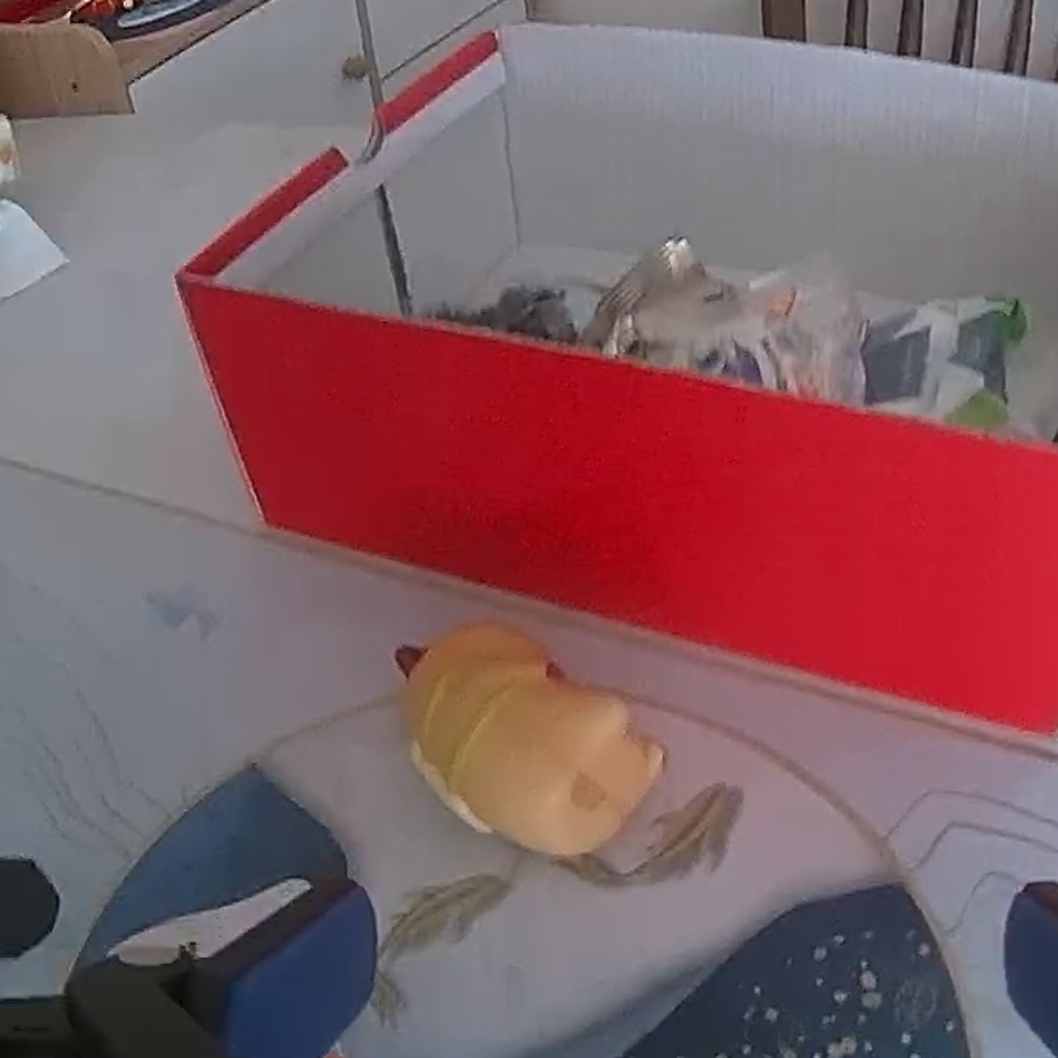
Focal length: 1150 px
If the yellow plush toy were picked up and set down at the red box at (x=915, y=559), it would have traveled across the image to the right.
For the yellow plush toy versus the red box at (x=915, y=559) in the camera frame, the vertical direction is down.
